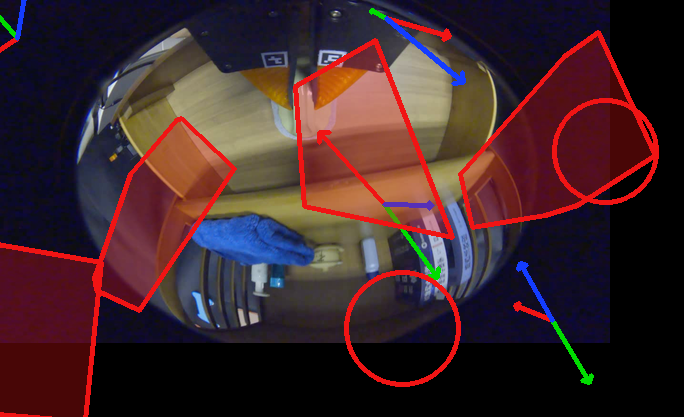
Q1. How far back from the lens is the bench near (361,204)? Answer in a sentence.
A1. In this image, the depth of the bench near (361,204) is roughly 177 mm.

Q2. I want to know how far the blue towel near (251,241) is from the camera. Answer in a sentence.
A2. The blue towel near (251,241) has a depth from the camera of 160 mm.

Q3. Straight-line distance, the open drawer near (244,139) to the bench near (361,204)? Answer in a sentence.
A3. A string stretched from the open drawer near (244,139) to the bench near (361,204) would measure 214 mm.

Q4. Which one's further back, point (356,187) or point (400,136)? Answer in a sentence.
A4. Comparing point (356,187) with point (400,136), the object at greater depth is point (400,136).

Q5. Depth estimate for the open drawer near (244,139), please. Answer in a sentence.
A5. In camera coordinates, the open drawer near (244,139) has a depth of 249 mm.

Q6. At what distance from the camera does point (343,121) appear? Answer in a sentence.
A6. The distance from the camera to point (343,121) is 221 mm.

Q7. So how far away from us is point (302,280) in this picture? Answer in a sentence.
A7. Point (302,280) lies at roughly 331 mm from the camera.

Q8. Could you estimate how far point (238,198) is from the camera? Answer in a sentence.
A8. The depth of point (238,198) is 176 mm.

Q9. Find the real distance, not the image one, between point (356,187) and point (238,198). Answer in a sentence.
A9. Measured point to point, point (356,187) and point (238,198) are 136 mm apart.

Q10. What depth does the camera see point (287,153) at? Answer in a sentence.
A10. The distance between the lens and point (287,153) is 269 mm.

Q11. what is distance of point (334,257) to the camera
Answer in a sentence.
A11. Relative to the camera, point (334,257) sits at a depth of 282 mm.

